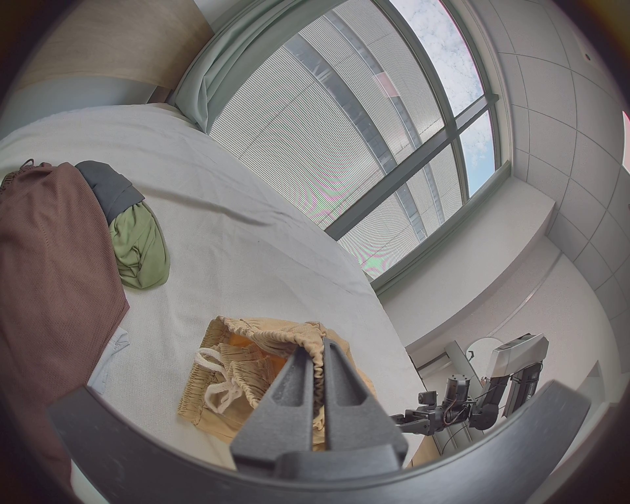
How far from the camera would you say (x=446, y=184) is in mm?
1475

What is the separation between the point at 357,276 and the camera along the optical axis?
126.0 centimetres

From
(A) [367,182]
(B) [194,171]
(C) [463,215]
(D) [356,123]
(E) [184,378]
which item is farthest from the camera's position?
(C) [463,215]

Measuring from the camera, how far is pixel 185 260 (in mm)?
268

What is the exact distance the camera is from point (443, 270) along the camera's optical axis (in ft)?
5.51

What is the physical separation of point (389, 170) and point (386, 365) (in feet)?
4.82

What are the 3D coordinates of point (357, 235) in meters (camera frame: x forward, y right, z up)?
(1.600, 0.420, 0.166)

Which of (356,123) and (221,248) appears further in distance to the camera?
(356,123)

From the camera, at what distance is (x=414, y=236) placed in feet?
5.91

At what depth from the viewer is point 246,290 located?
13.70 inches

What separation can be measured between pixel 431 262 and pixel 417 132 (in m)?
1.44

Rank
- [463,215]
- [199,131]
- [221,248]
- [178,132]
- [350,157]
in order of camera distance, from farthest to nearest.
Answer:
[463,215], [350,157], [199,131], [178,132], [221,248]

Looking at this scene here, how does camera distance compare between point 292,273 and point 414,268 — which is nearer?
point 292,273

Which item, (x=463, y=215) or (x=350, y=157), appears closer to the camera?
(x=350, y=157)

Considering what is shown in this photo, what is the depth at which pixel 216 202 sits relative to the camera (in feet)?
1.49

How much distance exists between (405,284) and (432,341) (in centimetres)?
89.3

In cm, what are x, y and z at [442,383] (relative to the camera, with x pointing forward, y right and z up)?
(155.4, 170.6, -174.0)

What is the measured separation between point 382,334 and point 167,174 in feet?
3.58

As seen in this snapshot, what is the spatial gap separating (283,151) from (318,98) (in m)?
0.42

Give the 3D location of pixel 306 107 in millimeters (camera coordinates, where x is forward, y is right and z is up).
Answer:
(885, -46, 929)

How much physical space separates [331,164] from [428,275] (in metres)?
1.65

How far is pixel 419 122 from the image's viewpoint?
43.09 inches

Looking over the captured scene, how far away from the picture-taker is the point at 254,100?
2.529ft
